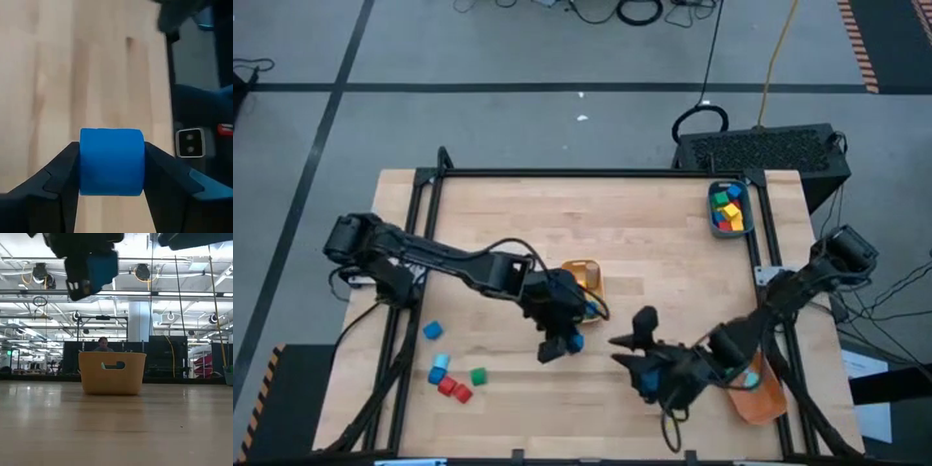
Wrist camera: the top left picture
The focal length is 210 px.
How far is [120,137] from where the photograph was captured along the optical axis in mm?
100

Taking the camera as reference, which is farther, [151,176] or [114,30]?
[114,30]

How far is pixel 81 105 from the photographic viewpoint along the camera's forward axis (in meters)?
0.270

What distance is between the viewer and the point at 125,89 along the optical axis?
319 mm

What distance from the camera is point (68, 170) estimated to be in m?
0.072

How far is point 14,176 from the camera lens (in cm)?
20.6

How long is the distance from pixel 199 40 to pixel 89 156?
2370 millimetres

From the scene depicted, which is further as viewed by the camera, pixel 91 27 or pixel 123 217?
pixel 91 27

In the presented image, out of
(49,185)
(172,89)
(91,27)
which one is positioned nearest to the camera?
(49,185)

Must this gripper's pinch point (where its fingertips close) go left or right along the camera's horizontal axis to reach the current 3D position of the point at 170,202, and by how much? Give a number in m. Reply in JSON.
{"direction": "right", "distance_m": 0.022}

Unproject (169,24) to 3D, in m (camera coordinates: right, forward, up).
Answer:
(0.032, 0.133, 0.056)

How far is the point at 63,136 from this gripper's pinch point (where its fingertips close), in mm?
150

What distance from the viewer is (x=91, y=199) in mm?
252

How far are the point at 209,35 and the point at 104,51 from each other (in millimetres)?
2365

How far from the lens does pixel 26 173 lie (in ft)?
0.704

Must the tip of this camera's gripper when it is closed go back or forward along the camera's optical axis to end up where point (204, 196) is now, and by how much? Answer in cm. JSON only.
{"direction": "back", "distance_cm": 5.0}

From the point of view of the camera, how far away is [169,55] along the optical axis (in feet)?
1.302

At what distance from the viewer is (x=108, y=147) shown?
96 millimetres

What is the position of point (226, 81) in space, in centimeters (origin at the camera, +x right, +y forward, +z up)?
(105.8, 217.9, 34.2)

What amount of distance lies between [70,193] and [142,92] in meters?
0.277

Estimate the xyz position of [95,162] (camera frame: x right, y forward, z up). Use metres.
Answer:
(-0.010, 0.094, -0.020)

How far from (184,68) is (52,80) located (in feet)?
6.023

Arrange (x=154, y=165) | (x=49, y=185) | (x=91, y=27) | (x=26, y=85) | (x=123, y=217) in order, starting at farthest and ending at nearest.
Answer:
1. (x=91, y=27)
2. (x=123, y=217)
3. (x=26, y=85)
4. (x=154, y=165)
5. (x=49, y=185)

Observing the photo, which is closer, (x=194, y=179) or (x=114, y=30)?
(x=194, y=179)

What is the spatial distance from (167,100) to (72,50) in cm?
18.1

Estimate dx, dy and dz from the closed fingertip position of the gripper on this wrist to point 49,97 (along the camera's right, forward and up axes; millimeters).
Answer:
(-77, 137, 43)
